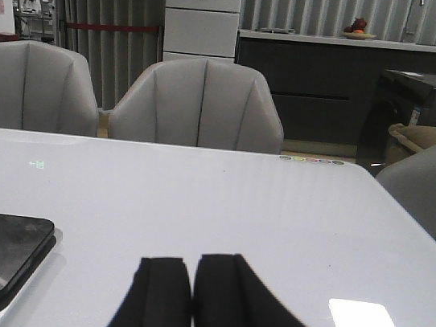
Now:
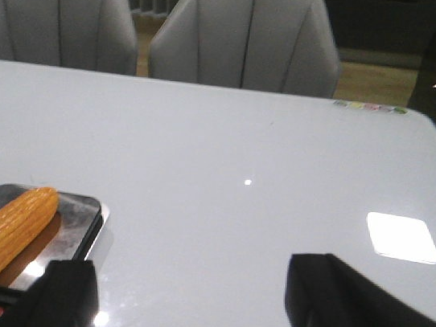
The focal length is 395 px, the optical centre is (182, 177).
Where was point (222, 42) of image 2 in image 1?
[177, 114]
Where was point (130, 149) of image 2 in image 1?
[87, 189]
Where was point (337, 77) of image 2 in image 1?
[281, 142]
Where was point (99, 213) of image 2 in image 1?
[51, 232]
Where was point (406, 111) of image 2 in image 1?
[344, 163]
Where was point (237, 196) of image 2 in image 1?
[192, 225]
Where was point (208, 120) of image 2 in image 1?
[164, 167]
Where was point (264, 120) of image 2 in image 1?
[217, 168]
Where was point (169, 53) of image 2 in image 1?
[128, 122]
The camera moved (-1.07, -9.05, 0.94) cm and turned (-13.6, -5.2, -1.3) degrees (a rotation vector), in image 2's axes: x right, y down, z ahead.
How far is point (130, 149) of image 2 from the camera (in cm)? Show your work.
Match in image 1: (87, 189)
Lens distortion: small
Corrected for the turn = (87, 189) rotated by (13.6, 5.2, 1.3) degrees = (124, 93)
Shift in y = 93 - 149 = -56 px
Pixels from centre = 93 - 177 = -84 px
Depth = (focal length · move down - pixels from centre · move ahead) / shift = (395 · (-9.05) - (-84) · 0.94) / (-56) = (-3574.75 - (-78.96)) / (-56) = -3495.79 / (-56) = 62.4 cm
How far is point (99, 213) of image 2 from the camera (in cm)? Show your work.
Match in image 1: (51, 232)
Lens distortion: small
Corrected for the turn = (51, 232) rotated by (13.6, 5.2, 1.3) degrees = (90, 135)
Shift in y = 135 - 213 = -78 px
Pixels from centre = 135 - 177 = -42 px
Depth = (focal length · move down - pixels from centre · move ahead) / shift = (395 · (-9.05) - (-42) · 0.94) / (-78) = (-3574.75 - (-39.48)) / (-78) = -3535.27 / (-78) = 45.3 cm
